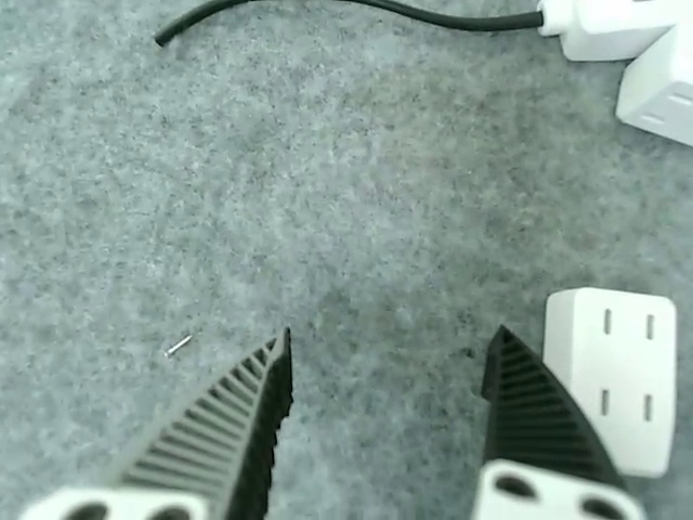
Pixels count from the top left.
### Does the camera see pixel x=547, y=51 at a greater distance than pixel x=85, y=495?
yes

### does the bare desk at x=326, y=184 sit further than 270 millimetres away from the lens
no

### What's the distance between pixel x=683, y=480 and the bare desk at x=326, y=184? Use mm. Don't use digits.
one hundred forty-four millimetres

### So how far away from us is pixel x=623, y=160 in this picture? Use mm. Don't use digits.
one hundred sixty-three millimetres

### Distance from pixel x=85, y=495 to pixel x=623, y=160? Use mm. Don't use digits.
one hundred seventy-three millimetres

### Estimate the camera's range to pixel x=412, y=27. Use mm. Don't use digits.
one hundred sixty-seven millimetres

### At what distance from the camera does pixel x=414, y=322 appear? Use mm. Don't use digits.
one hundred fifty-four millimetres

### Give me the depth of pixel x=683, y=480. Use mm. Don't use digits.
one hundred fifty millimetres

